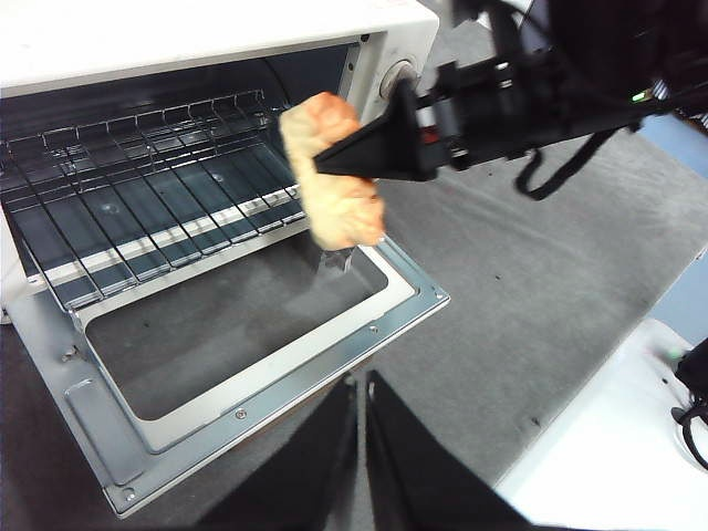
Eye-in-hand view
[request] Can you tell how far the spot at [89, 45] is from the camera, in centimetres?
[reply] 25 cm
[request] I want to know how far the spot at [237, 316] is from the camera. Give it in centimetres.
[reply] 42 cm
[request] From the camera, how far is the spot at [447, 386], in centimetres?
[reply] 43 cm
